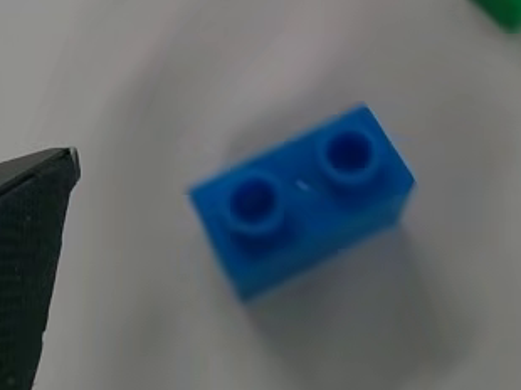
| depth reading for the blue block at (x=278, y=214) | 4.4 in |
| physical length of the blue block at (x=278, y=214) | 1.4 in |
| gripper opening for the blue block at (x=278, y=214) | 0.9 in |
